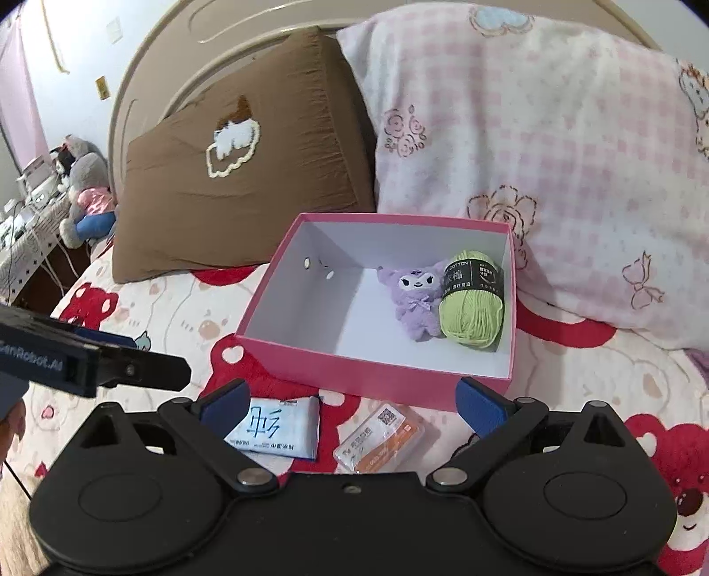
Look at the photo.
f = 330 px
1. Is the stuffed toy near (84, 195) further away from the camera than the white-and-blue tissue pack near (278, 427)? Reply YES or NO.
YES
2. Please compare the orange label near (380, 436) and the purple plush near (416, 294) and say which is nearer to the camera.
the orange label
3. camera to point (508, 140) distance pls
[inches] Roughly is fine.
about 13 inches
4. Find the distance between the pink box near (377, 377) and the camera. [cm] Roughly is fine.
about 32 centimeters
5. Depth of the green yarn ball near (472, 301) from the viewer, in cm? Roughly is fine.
about 35 centimeters
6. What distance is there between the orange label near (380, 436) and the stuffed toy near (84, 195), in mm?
about 1275 millimeters
